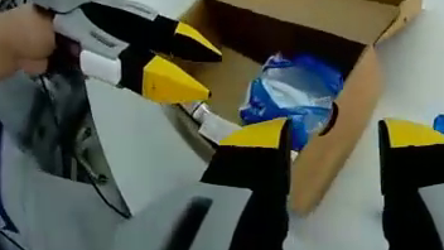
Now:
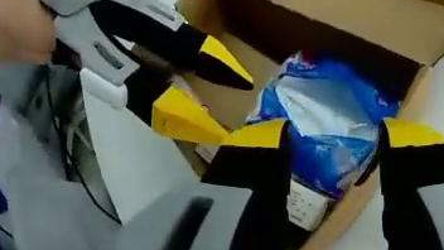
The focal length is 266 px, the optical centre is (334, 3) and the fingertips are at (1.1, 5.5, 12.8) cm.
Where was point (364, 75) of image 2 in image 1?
[328, 61]
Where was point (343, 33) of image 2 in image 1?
[308, 30]
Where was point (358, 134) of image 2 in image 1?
[323, 104]
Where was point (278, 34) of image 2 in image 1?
[261, 37]
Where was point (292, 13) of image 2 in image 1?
[269, 18]
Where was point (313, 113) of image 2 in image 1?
[290, 94]
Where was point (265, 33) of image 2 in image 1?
[251, 38]
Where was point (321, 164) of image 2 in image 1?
[296, 130]
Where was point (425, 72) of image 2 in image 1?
[367, 50]
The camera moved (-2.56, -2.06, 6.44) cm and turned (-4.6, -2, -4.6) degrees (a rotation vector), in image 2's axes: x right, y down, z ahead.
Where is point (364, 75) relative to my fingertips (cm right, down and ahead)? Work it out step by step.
In image 1: (328, 61)
Lens distortion: small
Corrected for the turn = (328, 61) rotated by (4.6, 2, 4.6) degrees = (334, 39)
Shift in y = 39 - 75 = -36 px
Pixels from centre = 39 - 3 = 36 px
Depth = (focal length · move down - pixels from centre · move ahead) / shift = (266 · (-2.06) - 36 · 6.44) / (-36) = (-547.96 - 231.84) / (-36) = -779.8 / (-36) = 21.7 cm
Right of the camera = (x - centre x) · depth / focal length = (364 - 334) · 21.7 / 266 = 2.4 cm
Down from the camera = (y - centre y) · depth / focal length = (75 - 3) · 21.7 / 266 = 5.9 cm
Offset = (right, down, depth) - fingertips = (2.4, 5.9, 21.7) - (1.1, 5.5, 12.8) = (1.3, 0.4, 8.9) cm
Would closing now pinch that exact spot? no
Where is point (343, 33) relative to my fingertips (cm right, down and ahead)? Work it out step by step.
In image 1: (308, 30)
Lens distortion: small
Corrected for the turn = (308, 30) rotated by (4.6, 2, 4.6) degrees = (316, 7)
Shift in x = 316 - 343 = -27 px
Pixels from centre = 316 - 334 = -18 px
Depth = (focal length · move right - pixels from centre · move ahead) / shift = (266 · (-2.56) - (-18) · 6.44) / (-27) = (-680.96 - (-115.92)) / (-27) = -565.04 / (-27) = 20.9 cm
Right of the camera = (x - centre x) · depth / focal length = (343 - 334) · 20.9 / 266 = 0.7 cm
Down from the camera = (y - centre y) · depth / focal length = (33 - 3) · 20.9 / 266 = 2.4 cm
Offset = (right, down, depth) - fingertips = (0.7, 2.4, 20.9) - (1.1, 5.5, 12.8) = (-0.4, -3.1, 8.1) cm
Would closing now pinch that exact spot? no
